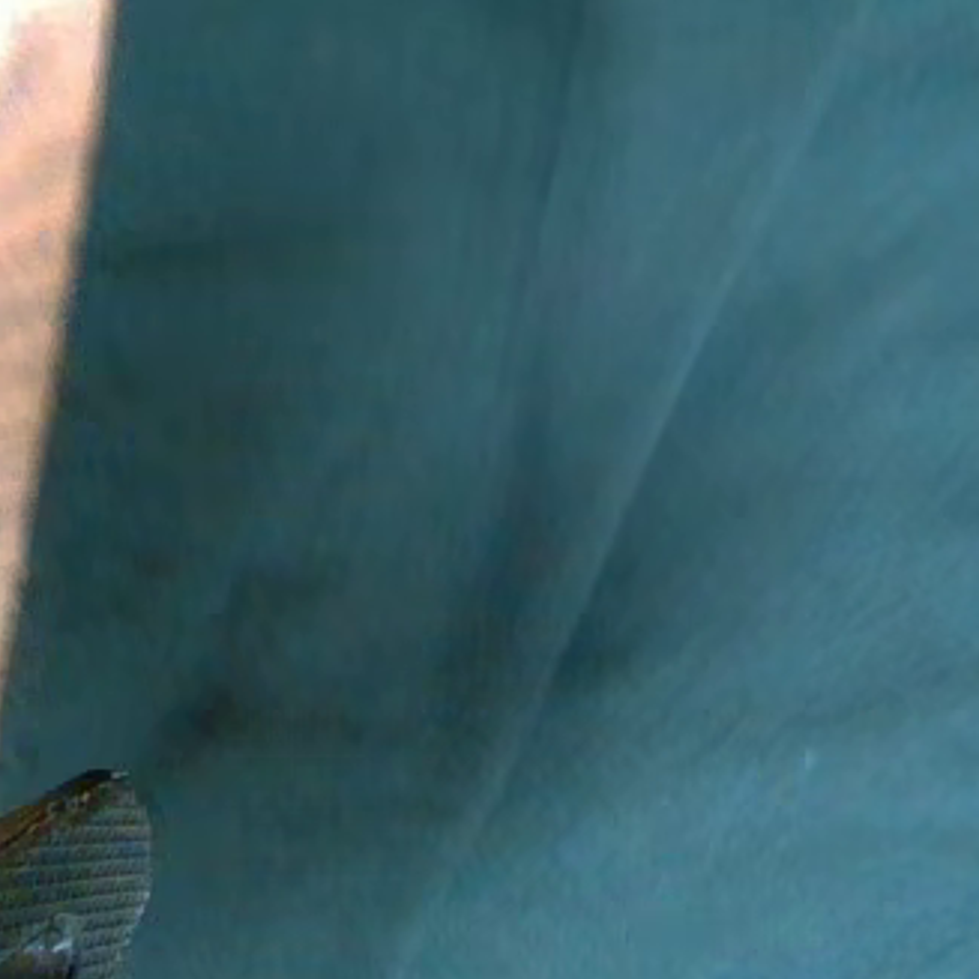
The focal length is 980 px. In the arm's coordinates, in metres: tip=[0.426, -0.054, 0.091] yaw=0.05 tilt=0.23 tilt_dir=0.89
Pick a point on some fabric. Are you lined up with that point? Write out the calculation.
Fabric: at (809, 435)
Going straight down, the gripper lands at: (534, 512)
Error right in the picture ≈ 0.056 m
Error up in the picture ≈ 0.014 m
Picture right, in the arm's axes = (cos(yaw), sin(yaw)) = (cos(0.05), sin(0.05)) = (0.999, 0.050)
Picture up, in the arm's axes = (-sin(yaw), cos(yaw)) = (-0.050, 0.999)
Move = error right × picture right + error up × picture up = 0.056 × (0.999, 0.050) + 0.014 × (-0.050, 0.999) = (0.055, 0.017) m
New position = tip + move = (0.426, -0.054) + (0.055, 0.017) = (0.481, -0.037) m
Length of the move = √(0.055² + 0.017²) = 0.058 m
Lined up (within 0.02 m)? 0.058 ≥ 0.02, so no
